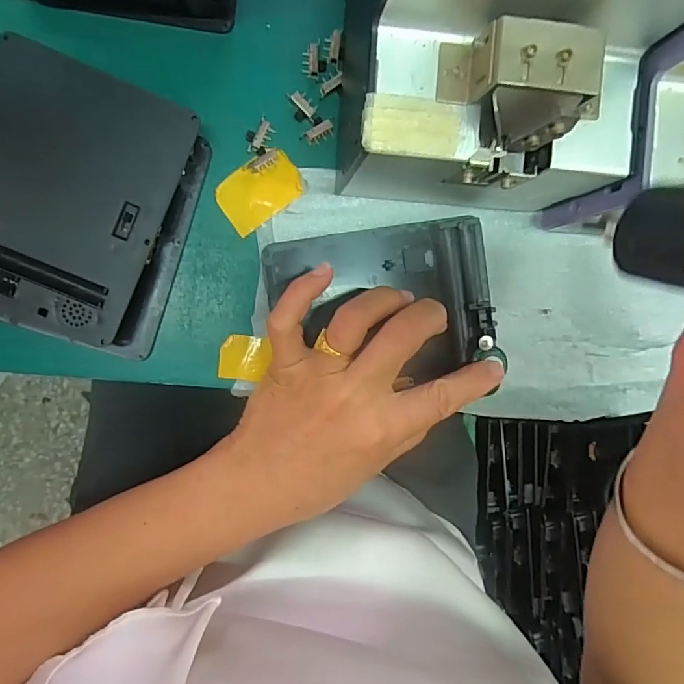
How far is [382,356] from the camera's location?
0.23 meters

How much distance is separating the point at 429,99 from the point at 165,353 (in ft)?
0.62

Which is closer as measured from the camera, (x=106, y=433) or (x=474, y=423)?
(x=106, y=433)

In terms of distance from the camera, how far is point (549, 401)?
1.021 ft

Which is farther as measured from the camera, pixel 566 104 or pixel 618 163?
pixel 618 163

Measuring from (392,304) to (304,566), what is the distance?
0.16m

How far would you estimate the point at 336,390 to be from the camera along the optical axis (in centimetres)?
23.5

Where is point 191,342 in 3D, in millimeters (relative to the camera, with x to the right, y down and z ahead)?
(-89, 0, 269)

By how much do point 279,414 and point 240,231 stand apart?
109mm

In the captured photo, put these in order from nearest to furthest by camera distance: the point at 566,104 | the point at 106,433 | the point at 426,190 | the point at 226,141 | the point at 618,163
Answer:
the point at 566,104
the point at 618,163
the point at 226,141
the point at 426,190
the point at 106,433

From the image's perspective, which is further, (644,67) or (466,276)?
(466,276)

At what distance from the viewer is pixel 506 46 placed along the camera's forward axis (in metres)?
0.19

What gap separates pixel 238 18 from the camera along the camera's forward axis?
263 mm

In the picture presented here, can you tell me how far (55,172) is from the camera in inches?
9.07

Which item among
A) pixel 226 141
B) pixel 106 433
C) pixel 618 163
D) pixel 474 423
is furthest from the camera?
pixel 474 423

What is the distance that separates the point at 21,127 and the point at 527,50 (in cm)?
24.1

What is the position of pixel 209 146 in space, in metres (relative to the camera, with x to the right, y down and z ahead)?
(-0.077, -0.112, 0.261)

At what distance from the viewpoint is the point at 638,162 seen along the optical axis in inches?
8.85

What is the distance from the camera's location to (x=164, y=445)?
1.445ft

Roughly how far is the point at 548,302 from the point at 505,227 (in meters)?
0.06

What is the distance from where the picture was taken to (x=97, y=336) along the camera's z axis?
0.782ft

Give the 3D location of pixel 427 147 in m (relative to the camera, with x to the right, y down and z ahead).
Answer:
(0.036, -0.085, 0.207)

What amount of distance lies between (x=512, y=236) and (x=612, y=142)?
0.08 meters
